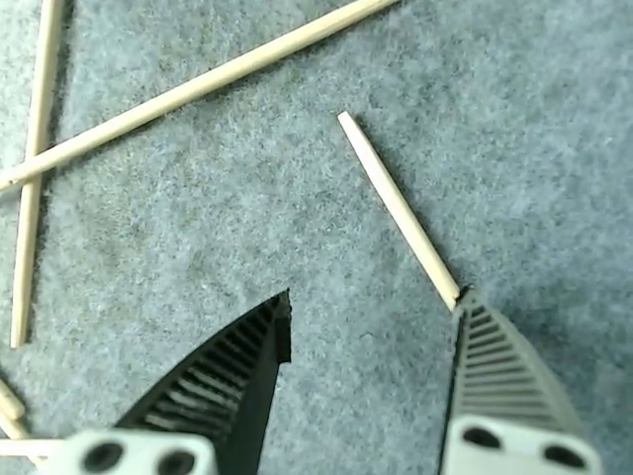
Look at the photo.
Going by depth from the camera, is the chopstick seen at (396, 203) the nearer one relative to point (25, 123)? Yes.
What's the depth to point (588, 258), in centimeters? 12.8 cm.
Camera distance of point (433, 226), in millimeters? 137 mm.
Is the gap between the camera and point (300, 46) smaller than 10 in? Yes.
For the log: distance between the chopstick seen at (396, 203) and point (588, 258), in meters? 0.057 m.
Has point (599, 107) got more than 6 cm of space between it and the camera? Yes.
